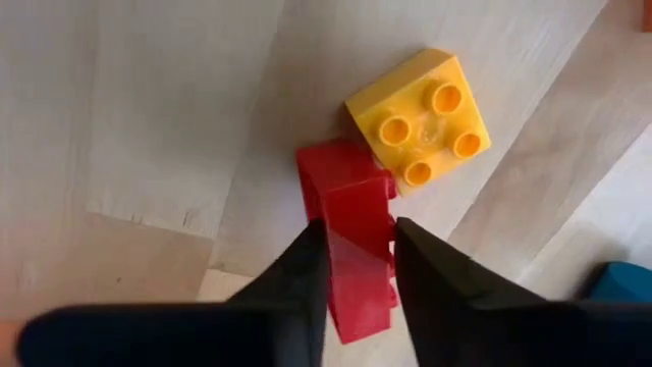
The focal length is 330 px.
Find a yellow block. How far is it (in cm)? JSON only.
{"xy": [415, 113], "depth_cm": 9.5}
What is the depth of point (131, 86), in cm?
10.0
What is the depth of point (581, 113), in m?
0.120
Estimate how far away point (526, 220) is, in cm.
14.2
